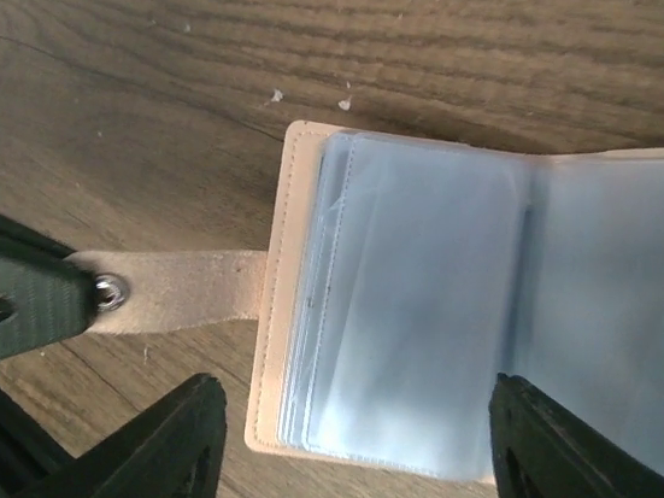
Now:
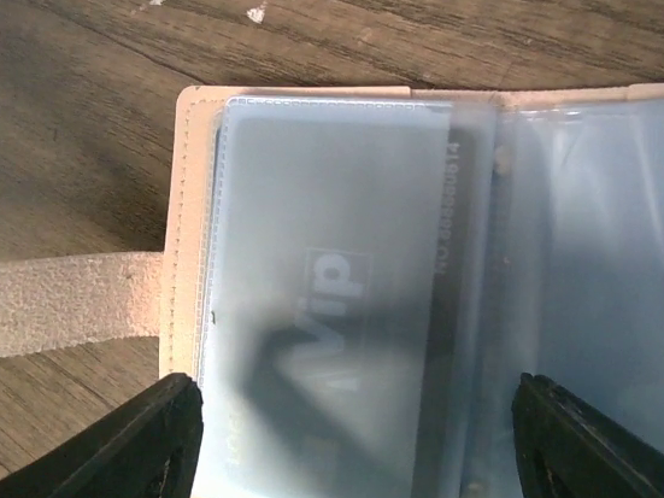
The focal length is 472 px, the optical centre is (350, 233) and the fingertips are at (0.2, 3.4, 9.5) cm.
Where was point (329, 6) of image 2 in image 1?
[394, 97]
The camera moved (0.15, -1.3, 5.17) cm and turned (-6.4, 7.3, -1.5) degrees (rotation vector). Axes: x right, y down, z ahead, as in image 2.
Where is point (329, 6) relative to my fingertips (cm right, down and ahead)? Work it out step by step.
Match in image 1: (394, 97)
Lens distortion: small
Corrected for the turn = (394, 97) rotated by (6.4, -7.3, 1.5) degrees = (339, 39)
Parallax in y = 39 - 6 = 33 px
Pixels from centre = 39 - 233 = -194 px
Depth = (focal length * move down - pixels from centre * move ahead) / parallax = (472 * (-1.3) - (-194) * 5.17) / 33 = (-613.6 - (-1002.98)) / 33 = 389.38 / 33 = 11.8 cm
Right of the camera = (x - centre x) * depth / focal length = (329 - 350) * 11.8 / 472 = -0.5 cm
Down from the camera = (y - centre y) * depth / focal length = (6 - 233) * 11.8 / 472 = -5.7 cm
From the fingertips = (right, down, depth) - fingertips = (-0.5, -5.7, 11.8) - (0.2, 3.4, 9.5) = (-0.7, -9.1, 2.3) cm
Between the fingers? no
